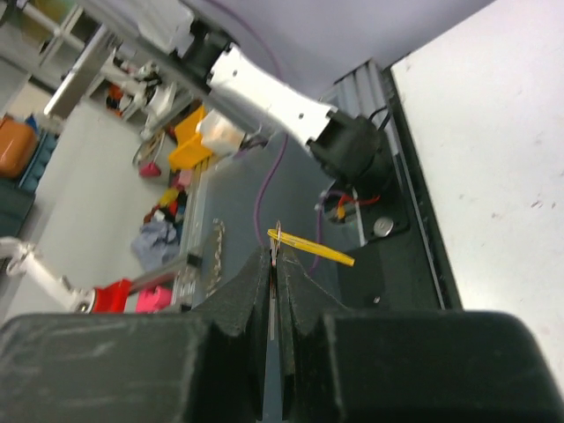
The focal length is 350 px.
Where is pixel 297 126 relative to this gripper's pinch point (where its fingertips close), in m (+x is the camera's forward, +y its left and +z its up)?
(0.315, -0.026, 0.131)

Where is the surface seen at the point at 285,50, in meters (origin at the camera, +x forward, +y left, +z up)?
(0.682, -0.011, 0.315)

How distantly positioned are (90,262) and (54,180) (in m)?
0.58

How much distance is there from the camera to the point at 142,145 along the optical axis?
112.50 inches

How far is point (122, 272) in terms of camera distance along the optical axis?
231.9 cm

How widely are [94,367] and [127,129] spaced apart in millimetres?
3135

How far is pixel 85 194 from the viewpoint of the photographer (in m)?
2.34

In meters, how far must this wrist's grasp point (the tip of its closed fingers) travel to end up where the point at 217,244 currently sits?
0.64

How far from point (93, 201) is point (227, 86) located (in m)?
2.22

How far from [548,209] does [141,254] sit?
2381mm

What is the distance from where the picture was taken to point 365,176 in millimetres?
496

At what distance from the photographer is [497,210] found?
1.373 feet

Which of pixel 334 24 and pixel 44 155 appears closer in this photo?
pixel 334 24

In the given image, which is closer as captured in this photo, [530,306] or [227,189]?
[530,306]

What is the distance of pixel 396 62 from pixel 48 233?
2.17 m

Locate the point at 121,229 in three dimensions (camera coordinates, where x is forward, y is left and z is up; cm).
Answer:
(243.9, 112.2, -13.5)

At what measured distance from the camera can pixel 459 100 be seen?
1.710ft

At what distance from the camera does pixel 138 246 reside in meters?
2.40

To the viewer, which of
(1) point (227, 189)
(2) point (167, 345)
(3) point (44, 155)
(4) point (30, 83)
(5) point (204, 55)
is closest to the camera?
(2) point (167, 345)

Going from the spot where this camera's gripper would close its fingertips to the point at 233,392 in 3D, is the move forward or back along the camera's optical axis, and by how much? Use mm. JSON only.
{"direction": "back", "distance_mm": 93}

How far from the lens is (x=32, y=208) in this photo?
6.707ft

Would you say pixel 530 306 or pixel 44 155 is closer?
pixel 530 306

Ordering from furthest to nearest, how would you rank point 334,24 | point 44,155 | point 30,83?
point 30,83 > point 44,155 > point 334,24

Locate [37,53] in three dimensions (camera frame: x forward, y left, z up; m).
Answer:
(2.500, 1.770, 1.145)

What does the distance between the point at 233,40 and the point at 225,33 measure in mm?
17

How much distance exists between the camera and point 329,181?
63.3 centimetres

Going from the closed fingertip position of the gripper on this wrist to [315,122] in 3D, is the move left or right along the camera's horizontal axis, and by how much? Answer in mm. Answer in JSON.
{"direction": "right", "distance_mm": 49}
